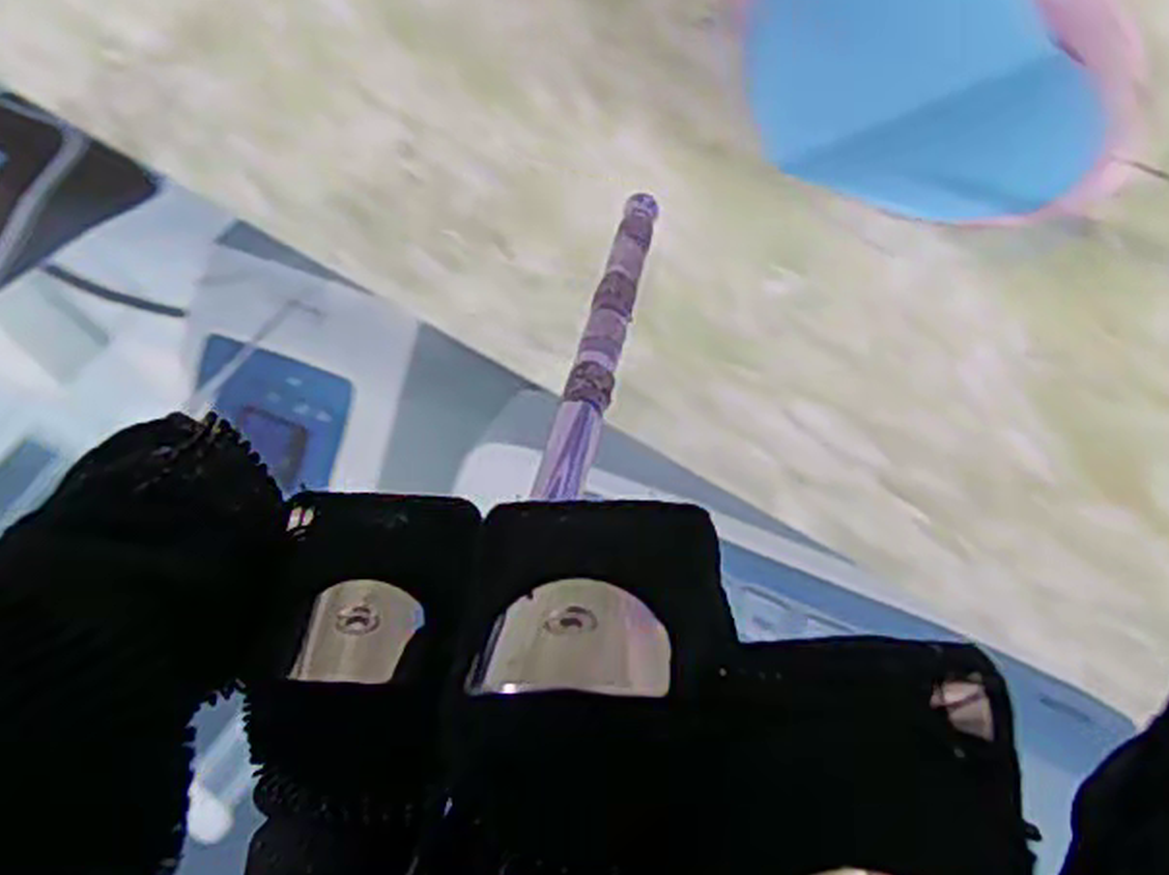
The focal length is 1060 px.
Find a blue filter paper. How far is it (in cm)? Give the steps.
Position in the image: (928, 111)
Edge pixels: (751, 11), (1106, 130)
Apparent size = sqrt((1106 - 751)^2 + (130 - 11)^2) = 374 px
Actual size ≈ 7.9 cm
Distance from the camera = focal length * actual size / apparent size = 1060 * 7.9 / 374 = 22.4 cm
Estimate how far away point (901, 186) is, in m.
0.245
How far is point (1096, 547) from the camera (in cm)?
34.1
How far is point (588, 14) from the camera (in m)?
0.265
